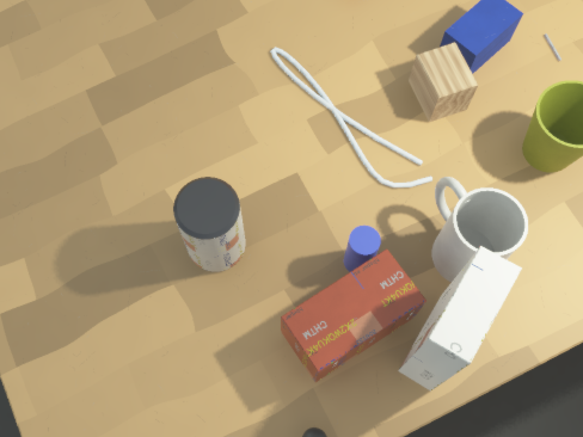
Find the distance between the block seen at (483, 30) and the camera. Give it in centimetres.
86.5 cm

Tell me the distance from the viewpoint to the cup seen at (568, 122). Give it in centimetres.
85.7 cm

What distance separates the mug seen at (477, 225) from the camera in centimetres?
82.3 cm

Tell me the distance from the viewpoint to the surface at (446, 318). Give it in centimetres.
62.9 cm

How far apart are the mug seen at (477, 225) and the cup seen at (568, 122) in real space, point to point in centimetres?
16.1 cm

